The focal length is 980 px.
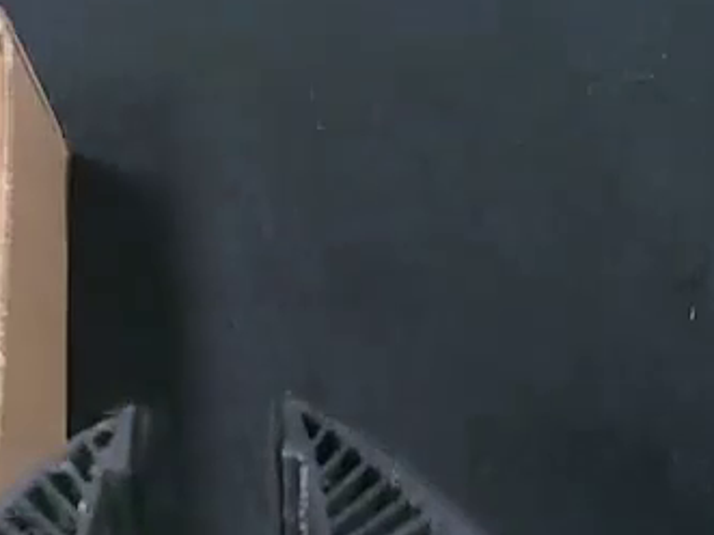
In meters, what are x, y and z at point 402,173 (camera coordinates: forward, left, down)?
(0.253, -0.011, -0.024)

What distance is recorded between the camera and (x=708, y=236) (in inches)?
9.29

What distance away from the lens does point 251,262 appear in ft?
0.794

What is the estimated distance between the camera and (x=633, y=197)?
24.3 cm

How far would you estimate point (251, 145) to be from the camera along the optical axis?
26.2 cm

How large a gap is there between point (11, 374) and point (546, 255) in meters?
0.125

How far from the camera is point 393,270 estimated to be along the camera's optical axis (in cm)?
23.8

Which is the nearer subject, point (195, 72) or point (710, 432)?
point (710, 432)

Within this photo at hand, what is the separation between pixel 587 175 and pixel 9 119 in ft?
0.452

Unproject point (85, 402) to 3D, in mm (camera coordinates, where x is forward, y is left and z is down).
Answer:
(225, 64, 32)

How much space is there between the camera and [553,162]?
0.820ft

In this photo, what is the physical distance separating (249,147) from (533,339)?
0.091 m

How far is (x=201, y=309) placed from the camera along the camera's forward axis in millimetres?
236

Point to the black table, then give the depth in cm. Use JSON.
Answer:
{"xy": [538, 117], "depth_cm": 25.7}

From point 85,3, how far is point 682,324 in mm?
196

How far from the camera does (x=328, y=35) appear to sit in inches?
11.06
